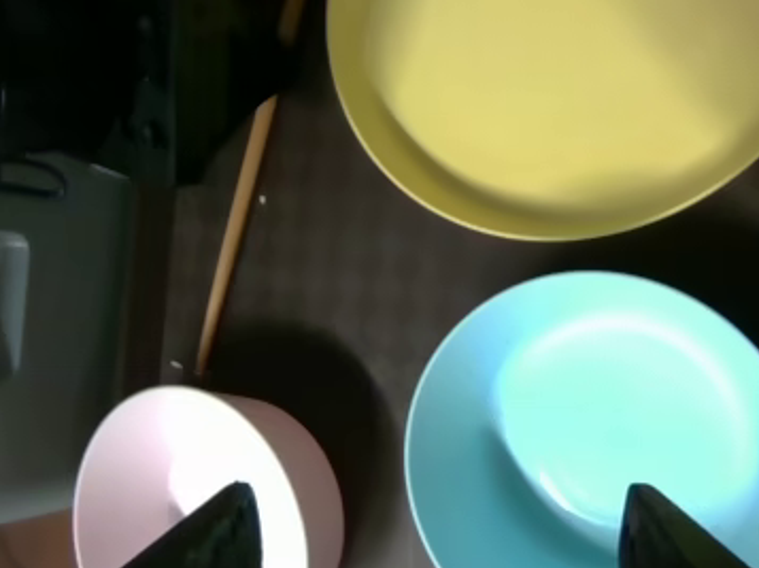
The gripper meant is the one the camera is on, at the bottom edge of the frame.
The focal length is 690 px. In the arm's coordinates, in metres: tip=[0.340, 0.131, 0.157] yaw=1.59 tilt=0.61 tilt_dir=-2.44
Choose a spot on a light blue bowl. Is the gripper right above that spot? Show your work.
Light blue bowl: pixel (600, 390)
Spot straight below the gripper: (619, 406)
Gap right in the image ≈ -0.006 m
Gap up in the image ≈ 0.005 m
Image right, in the arm's axes = (cos(yaw), sin(yaw)) = (cos(1.59), sin(1.59)) = (-0.019, 1.000)
Image up, in the arm's axes = (-sin(yaw), cos(yaw)) = (-1.000, -0.019)
Move = gap right · image right + gap up · image up = -0.006 · (-0.019, 1.000) + 0.005 · (-1.000, -0.019) = (-0.005, -0.006) m
Target = tip + move = (0.340, 0.131) + (-0.005, -0.006) = (0.335, 0.125) m
Distance to move = √((-0.005)² + (-0.006)²) = 0.008 m
Lined up (within 0.02 m)? 0.008 < 0.02, so yes
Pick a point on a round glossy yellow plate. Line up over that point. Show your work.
Round glossy yellow plate: pixel (581, 52)
Spot straight below the gripper: (619, 406)
Gap right in the image ≈ -0.013 m
Gap up in the image ≈ 0.126 m
Image right, in the arm's axes = (cos(yaw), sin(yaw)) = (cos(1.59), sin(1.59)) = (-0.019, 1.000)
Image up, in the arm's axes = (-sin(yaw), cos(yaw)) = (-1.000, -0.019)
Move = gap right · image right + gap up · image up = -0.013 · (-0.019, 1.000) + 0.126 · (-1.000, -0.019) = (-0.126, -0.015) m
Target = tip + move = (0.340, 0.131) + (-0.126, -0.015) = (0.214, 0.116) m
Distance to move = √((-0.126)² + (-0.015)²) = 0.127 m
Lined up before moving (within 0.02 m)? 0.127 ≥ 0.02, so no
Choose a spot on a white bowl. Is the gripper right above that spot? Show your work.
White bowl: pixel (186, 441)
Spot straight below the gripper: (619, 406)
Gap right in the image ≈ -0.186 m
Gap up in the image ≈ -0.025 m
Image right, in the arm's axes = (cos(yaw), sin(yaw)) = (cos(1.59), sin(1.59)) = (-0.019, 1.000)
Image up, in the arm's axes = (-sin(yaw), cos(yaw)) = (-1.000, -0.019)
Move = gap right · image right + gap up · image up = -0.186 · (-0.019, 1.000) + (-0.025) · (-1.000, -0.019) = (0.029, -0.186) m
Target = tip + move = (0.340, 0.131) + (0.029, -0.186) = (0.369, -0.055) m
Distance to move = √(0.029² + (-0.186)²) = 0.188 m
Lined up (within 0.02 m)? 0.188 ≥ 0.02, so no
